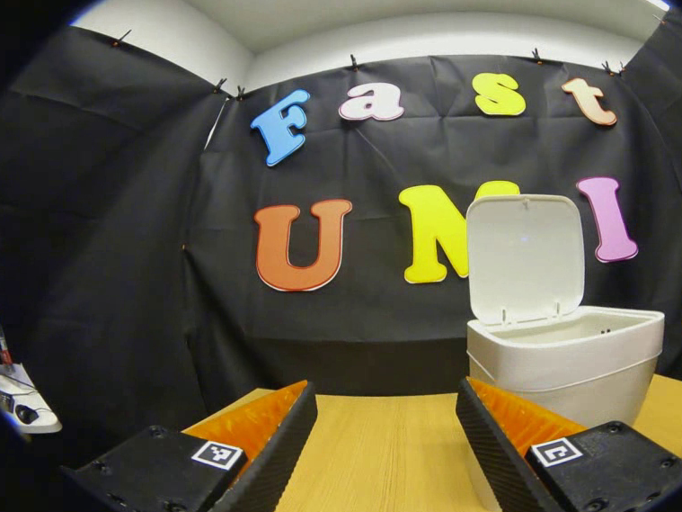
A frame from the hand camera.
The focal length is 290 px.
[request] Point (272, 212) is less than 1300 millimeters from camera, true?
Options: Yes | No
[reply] Yes
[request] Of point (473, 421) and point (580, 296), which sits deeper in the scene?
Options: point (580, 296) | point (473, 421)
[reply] point (580, 296)
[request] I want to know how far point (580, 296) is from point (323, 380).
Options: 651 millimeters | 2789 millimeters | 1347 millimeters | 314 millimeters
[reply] 651 millimeters
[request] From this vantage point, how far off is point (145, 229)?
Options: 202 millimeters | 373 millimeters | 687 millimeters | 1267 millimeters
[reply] 687 millimeters
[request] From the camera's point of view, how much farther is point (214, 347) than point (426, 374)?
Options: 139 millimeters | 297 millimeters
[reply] 139 millimeters
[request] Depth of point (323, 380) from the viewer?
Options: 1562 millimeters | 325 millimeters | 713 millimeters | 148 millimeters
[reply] 713 millimeters
